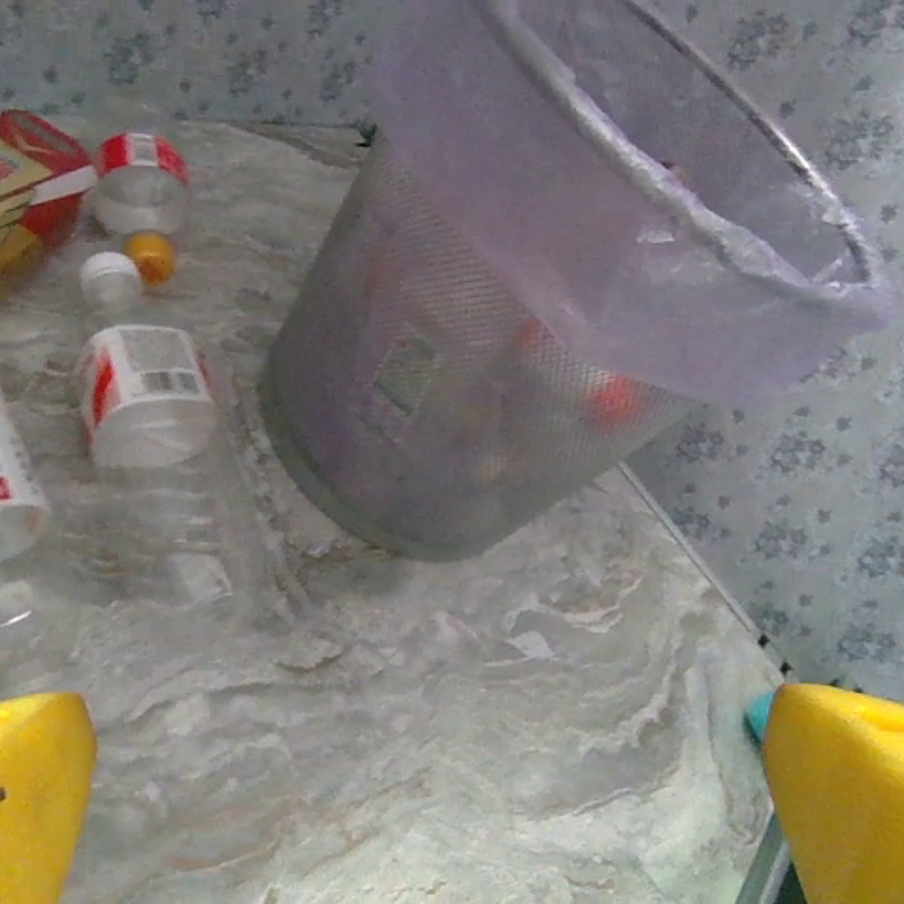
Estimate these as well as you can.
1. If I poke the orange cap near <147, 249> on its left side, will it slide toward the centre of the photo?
Yes
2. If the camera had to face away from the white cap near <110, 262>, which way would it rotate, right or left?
Right
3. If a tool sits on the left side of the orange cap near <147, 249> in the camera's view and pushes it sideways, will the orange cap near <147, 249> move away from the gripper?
No
